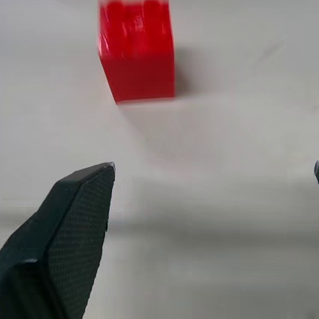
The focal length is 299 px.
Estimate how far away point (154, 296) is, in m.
0.093
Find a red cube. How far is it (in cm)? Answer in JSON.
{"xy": [137, 47], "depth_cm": 11.5}
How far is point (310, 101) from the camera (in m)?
0.143
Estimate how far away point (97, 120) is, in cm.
13.5
